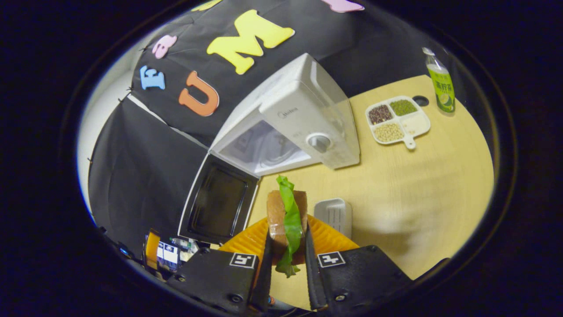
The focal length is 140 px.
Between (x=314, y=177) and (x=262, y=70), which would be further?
(x=262, y=70)

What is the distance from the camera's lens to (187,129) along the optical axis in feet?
2.891

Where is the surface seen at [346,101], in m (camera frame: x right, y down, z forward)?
(0.198, -0.217, 0.368)

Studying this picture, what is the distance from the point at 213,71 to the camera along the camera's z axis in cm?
48.8

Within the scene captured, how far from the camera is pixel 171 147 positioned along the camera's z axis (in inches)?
31.43

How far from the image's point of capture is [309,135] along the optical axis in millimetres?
243

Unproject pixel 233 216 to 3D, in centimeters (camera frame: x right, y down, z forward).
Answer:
(-18.0, 22.4, 45.3)

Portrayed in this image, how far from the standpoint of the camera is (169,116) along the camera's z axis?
75.6cm

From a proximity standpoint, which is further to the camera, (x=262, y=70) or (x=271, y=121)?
(x=262, y=70)

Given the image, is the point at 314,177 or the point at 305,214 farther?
the point at 314,177

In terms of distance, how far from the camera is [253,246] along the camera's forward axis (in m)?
0.083

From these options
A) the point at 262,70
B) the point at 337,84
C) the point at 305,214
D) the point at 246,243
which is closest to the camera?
the point at 246,243

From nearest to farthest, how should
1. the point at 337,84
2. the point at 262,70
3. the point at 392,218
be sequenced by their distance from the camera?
1. the point at 392,218
2. the point at 337,84
3. the point at 262,70

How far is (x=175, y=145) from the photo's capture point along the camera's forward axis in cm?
81.8

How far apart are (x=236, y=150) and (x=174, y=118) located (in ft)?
2.554

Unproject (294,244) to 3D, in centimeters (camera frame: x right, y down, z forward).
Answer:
(0.9, 7.4, 9.4)

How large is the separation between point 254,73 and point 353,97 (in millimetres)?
447

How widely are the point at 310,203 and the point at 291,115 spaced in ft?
0.841

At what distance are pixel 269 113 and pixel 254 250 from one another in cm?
20.4

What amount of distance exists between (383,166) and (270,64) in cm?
61.0

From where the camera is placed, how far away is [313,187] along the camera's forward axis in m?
0.374

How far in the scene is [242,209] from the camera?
0.481 meters

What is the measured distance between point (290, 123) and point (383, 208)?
0.261 m
